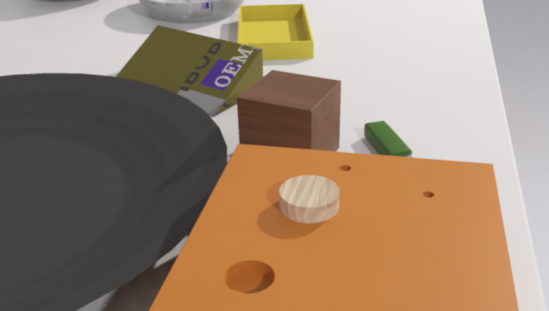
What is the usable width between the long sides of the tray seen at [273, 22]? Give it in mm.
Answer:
57 mm
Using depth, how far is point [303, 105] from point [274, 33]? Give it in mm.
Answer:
250 mm
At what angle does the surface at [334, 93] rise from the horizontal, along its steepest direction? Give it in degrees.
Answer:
89°
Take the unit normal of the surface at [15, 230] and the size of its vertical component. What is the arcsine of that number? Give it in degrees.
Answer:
90°
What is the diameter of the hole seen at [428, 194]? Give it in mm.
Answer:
5 mm
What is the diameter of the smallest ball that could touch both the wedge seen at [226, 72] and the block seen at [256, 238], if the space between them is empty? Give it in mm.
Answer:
121 mm
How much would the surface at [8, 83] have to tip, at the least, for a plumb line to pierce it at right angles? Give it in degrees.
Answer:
24°
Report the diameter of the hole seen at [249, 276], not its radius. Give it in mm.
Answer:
18 mm
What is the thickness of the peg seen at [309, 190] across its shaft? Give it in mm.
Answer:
24 mm
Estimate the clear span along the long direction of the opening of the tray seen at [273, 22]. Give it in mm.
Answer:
104 mm
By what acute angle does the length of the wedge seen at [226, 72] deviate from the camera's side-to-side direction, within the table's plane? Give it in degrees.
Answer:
36°
